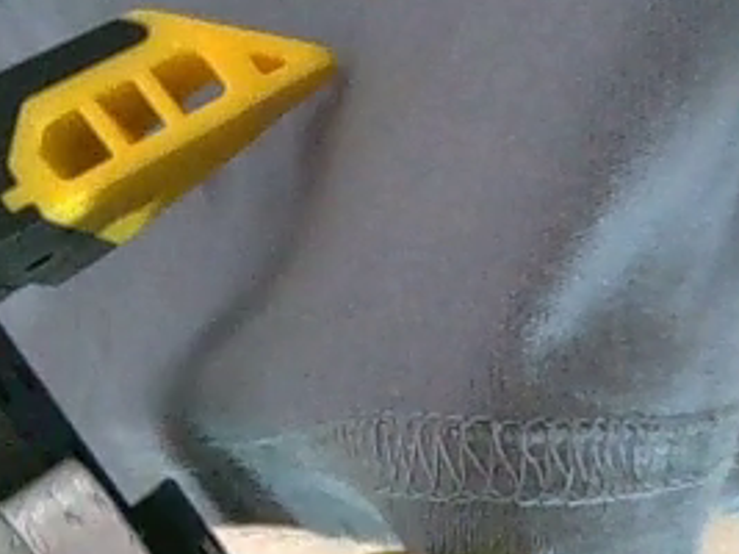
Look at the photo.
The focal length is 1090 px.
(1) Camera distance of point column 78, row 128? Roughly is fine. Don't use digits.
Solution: eighteen centimetres
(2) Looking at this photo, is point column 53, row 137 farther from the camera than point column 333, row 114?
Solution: no
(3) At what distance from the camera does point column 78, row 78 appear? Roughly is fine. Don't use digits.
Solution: nineteen centimetres
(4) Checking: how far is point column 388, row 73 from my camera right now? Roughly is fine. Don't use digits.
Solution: twenty centimetres
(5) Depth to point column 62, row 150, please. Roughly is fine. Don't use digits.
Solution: eighteen centimetres
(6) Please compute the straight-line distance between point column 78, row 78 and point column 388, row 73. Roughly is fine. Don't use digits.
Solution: six centimetres
